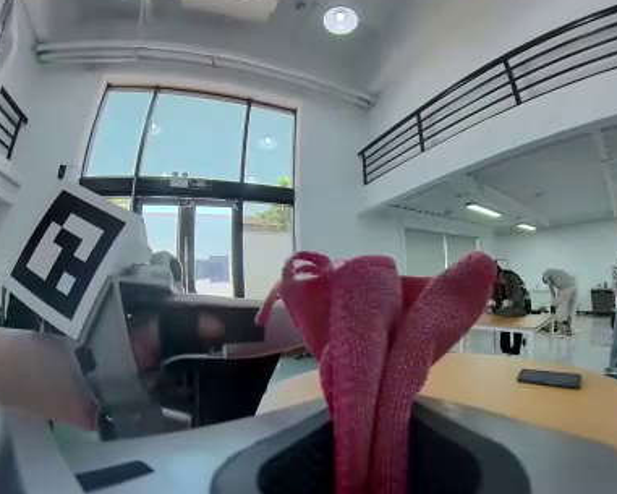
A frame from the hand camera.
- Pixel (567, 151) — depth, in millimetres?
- Roughly 1895 mm from the viewpoint.
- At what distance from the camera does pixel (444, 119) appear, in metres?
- It's 2.864 m away.
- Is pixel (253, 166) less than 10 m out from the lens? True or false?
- True
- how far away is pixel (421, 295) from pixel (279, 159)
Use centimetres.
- It's about 466.5 cm.
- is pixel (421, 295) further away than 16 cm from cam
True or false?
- False
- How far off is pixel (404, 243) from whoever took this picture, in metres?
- The camera is 4.796 m from pixel (404, 243).
